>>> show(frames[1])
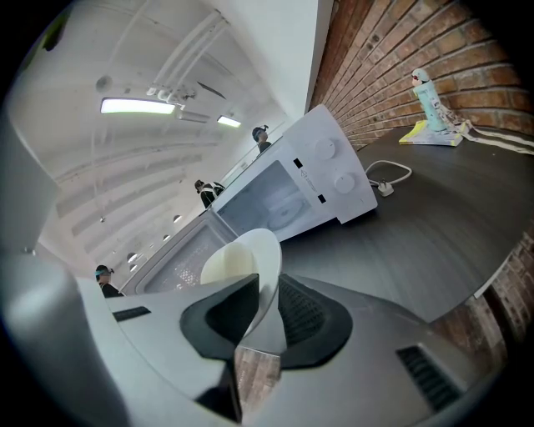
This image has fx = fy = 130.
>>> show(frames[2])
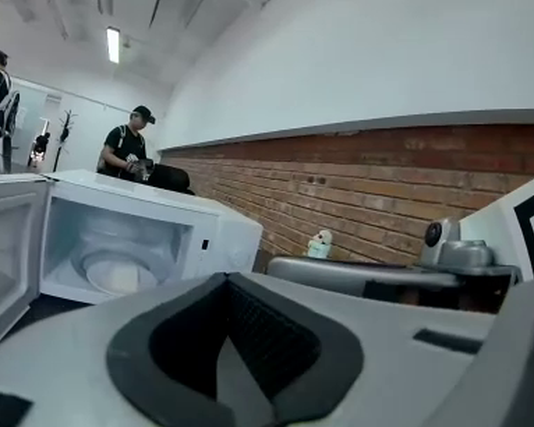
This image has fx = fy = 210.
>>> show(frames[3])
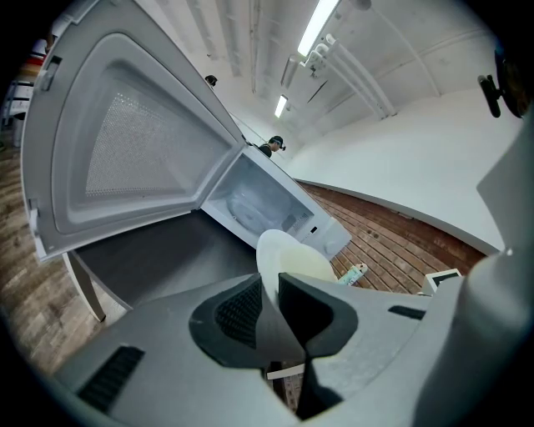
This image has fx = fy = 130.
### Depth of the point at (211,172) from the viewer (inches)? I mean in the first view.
191.0 inches

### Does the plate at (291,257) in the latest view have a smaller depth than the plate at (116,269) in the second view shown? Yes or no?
yes

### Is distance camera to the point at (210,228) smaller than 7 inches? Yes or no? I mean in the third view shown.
no

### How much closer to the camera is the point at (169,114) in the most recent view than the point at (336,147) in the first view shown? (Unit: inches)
3.7 inches

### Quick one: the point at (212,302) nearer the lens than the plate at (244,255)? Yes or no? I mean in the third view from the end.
yes

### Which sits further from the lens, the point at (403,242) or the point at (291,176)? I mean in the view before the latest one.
the point at (291,176)

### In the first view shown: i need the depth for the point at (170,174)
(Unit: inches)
152.7 inches

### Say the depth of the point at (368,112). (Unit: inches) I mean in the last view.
60.2 inches

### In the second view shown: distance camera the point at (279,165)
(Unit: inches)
49.0 inches

